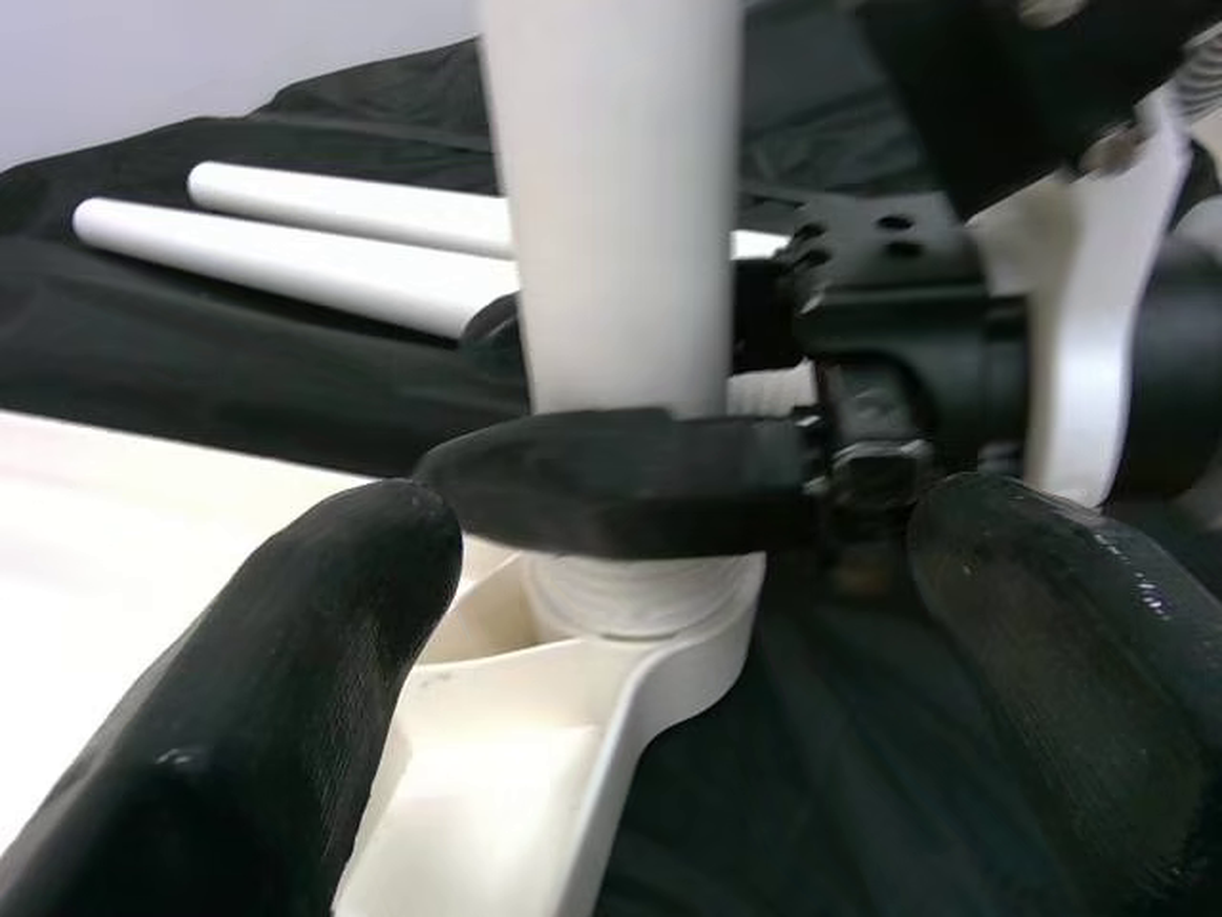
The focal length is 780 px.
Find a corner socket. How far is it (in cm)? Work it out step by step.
Pixel: (631, 610)
Edge pixels: (527, 595), (754, 597)
Size in pixels = √((754 - 527)² + (597 - 595)²) = 227 px
Physical size ≈ 4.8 cm
Depth = focal length · physical size / size in pixels = 780 · 4.8 / 227 = 16.5 cm
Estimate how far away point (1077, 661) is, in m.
0.068
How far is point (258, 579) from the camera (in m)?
0.070
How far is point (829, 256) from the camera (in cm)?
12.8
